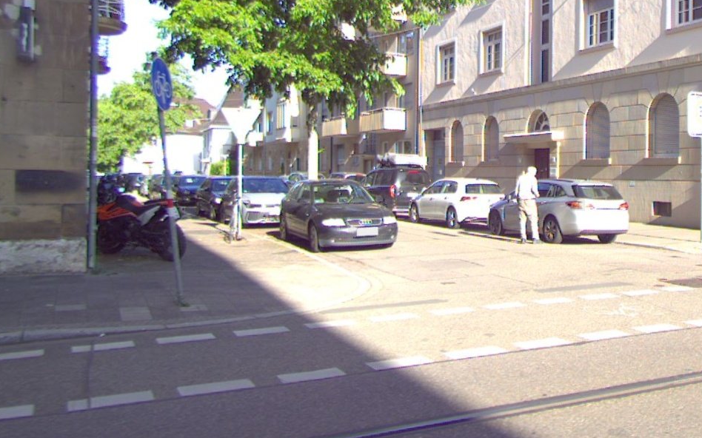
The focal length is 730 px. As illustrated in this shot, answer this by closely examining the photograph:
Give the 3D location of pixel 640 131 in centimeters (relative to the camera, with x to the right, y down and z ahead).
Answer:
(876, -254, 2094)

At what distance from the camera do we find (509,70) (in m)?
28.1

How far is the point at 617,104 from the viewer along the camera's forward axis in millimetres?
21887

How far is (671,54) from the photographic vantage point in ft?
64.0

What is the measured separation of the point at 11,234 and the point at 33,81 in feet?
6.60

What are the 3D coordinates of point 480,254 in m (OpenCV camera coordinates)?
(2.32, 0.63, 12.95)

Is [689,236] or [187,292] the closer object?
[187,292]

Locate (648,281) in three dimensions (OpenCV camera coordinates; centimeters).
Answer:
(401, 84, 943)

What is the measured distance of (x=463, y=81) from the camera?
3194cm

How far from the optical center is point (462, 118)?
1261 inches

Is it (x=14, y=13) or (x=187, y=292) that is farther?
(x=14, y=13)

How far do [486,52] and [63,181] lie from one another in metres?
22.8

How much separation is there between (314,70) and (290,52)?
69cm

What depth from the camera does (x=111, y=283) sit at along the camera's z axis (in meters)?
10.0

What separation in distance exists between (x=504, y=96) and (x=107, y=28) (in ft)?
53.3

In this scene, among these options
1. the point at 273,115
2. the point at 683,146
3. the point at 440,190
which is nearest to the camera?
the point at 683,146

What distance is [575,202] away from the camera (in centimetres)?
1567

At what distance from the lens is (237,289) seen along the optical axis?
971 cm

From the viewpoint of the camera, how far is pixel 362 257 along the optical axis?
1318 centimetres

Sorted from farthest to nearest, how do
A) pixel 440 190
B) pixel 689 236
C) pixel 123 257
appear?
1. pixel 440 190
2. pixel 689 236
3. pixel 123 257

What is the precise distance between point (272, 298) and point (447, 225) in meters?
11.6

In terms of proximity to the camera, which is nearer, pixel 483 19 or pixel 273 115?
pixel 483 19

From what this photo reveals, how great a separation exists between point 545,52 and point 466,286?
1857 centimetres
